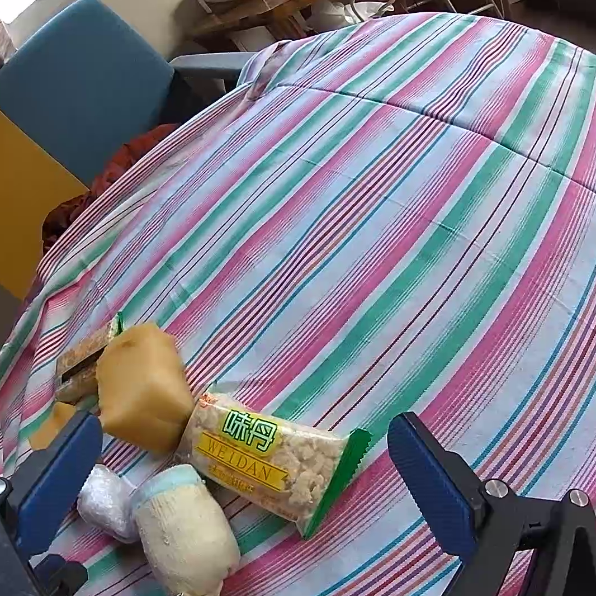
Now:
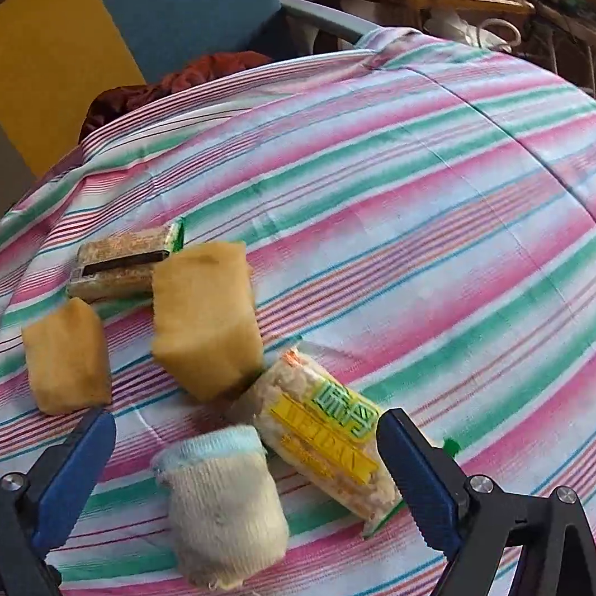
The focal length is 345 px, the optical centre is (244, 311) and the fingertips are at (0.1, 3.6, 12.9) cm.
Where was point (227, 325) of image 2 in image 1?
[142, 391]
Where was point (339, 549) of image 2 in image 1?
[292, 553]
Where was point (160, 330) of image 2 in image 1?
[104, 409]
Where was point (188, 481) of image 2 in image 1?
[144, 517]
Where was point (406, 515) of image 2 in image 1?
[343, 510]
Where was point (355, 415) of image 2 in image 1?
[257, 433]
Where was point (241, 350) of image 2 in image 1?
[164, 406]
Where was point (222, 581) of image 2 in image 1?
[187, 593]
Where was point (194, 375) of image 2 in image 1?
[138, 437]
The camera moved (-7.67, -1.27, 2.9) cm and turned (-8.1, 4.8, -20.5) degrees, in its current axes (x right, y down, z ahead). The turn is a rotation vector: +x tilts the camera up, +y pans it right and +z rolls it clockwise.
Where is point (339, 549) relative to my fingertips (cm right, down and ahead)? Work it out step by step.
Match in image 1: (292, 553)
Lens distortion: too large to triangulate
Depth ~ 13.6 cm
Right of the camera ~ 4.7 cm
Down from the camera ~ 11.8 cm
From the fingertips = (right, down, depth) - fingertips = (4.7, 11.8, 13.6) - (0.1, 3.6, 12.9) = (4.6, 8.2, 0.7) cm
Between the fingers? no
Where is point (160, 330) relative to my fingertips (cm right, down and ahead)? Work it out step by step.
Match in image 1: (104, 409)
Lens distortion: too large to triangulate
Depth ~ 16.7 cm
Right of the camera = (x - centre x) * depth / focal length = (160 - 244) * 16.7 / 345 = -4.1 cm
Down from the camera = (y - centre y) * depth / focal length = (330 - 311) * 16.7 / 345 = 0.9 cm
From the fingertips = (right, down, depth) - fingertips = (-4.1, 0.9, 16.7) - (0.1, 3.6, 12.9) = (-4.2, -2.7, 3.8) cm
Between the fingers? no
